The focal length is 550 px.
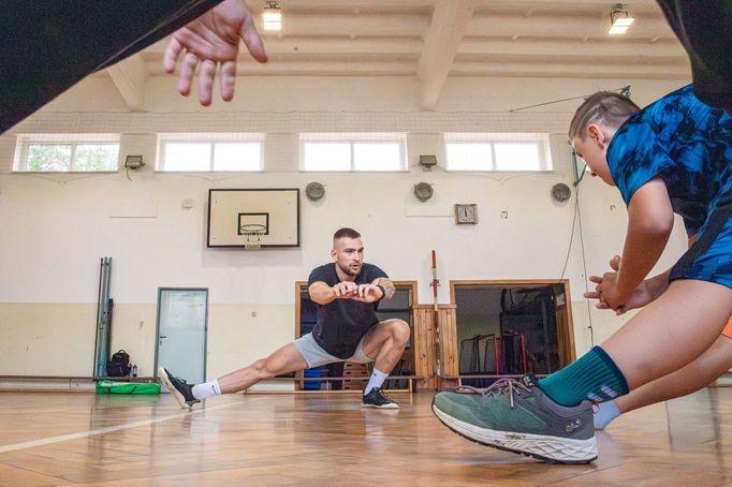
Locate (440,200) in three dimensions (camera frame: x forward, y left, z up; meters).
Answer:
(9.98, -1.35, 0.79)

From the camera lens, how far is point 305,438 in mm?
1915

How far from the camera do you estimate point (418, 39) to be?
976 centimetres

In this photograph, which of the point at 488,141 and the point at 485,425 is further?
the point at 488,141

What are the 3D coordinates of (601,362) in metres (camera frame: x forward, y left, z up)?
(1.22, -0.52, -0.26)

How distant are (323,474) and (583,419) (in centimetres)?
62

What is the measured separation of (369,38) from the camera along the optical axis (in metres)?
9.78

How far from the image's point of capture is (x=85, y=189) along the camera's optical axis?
9.84 meters

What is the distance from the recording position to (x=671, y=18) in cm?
61

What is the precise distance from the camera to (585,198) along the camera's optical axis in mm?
10141

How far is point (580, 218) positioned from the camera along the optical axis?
10.1 metres

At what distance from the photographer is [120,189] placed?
32.3 ft

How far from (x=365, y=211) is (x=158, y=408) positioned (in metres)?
6.07

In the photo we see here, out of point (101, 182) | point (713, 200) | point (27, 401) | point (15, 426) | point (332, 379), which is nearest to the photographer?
point (713, 200)

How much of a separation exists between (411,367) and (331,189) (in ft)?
11.4

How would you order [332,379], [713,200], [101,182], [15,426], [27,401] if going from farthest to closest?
[101,182], [332,379], [27,401], [15,426], [713,200]

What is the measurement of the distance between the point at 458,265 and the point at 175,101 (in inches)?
238

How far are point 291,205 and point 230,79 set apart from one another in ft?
28.7

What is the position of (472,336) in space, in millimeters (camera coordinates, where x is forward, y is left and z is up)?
(12508, -2426, -2109)

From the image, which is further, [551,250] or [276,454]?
[551,250]

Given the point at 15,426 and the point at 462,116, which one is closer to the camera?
the point at 15,426

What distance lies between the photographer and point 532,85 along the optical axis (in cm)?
1072

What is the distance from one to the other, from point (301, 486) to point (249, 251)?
8.84 metres
